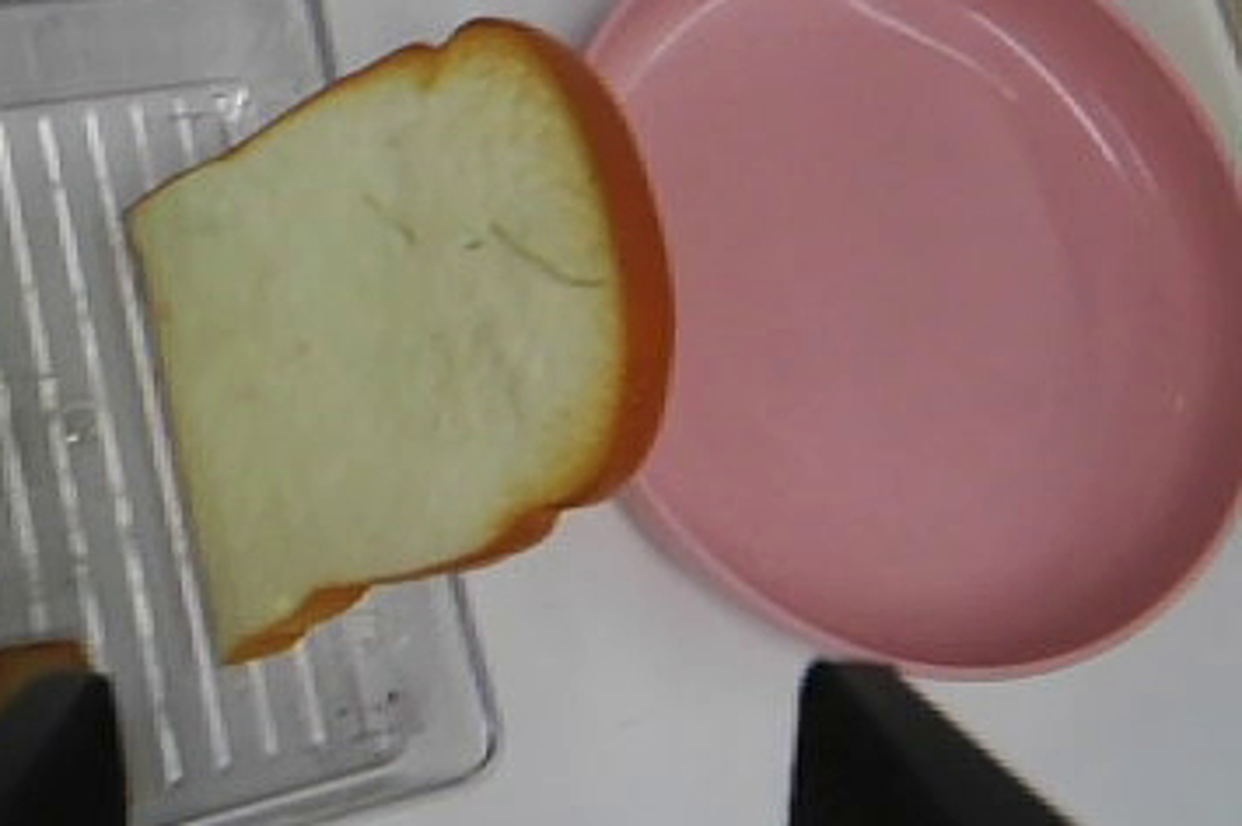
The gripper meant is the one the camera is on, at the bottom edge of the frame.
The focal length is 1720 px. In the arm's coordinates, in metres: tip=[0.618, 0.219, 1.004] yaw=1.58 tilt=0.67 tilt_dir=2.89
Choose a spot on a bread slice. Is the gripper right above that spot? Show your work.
Bread slice: pixel (407, 292)
Going straight down, the gripper lands at: (183, 814)
Gap right in the image ≈ 0.036 m
Gap up in the image ≈ 0.100 m
Image right, in the arm's axes = (cos(yaw), sin(yaw)) = (cos(1.58), sin(1.58)) = (-0.009, 1.000)
Image up, in the arm's axes = (-sin(yaw), cos(yaw)) = (-1.000, -0.009)
Move = gap right × image right + gap up × image up = 0.036 × (-0.009, 1.000) + 0.100 × (-1.000, -0.009) = (-0.100, 0.035) m
Target = tip + move = (0.618, 0.219) + (-0.100, 0.035) = (0.518, 0.254) m
Length of the move = √((-0.100)² + 0.035²) = 0.106 m
Lined up (within 0.02 m)? 0.106 ≥ 0.02, so no
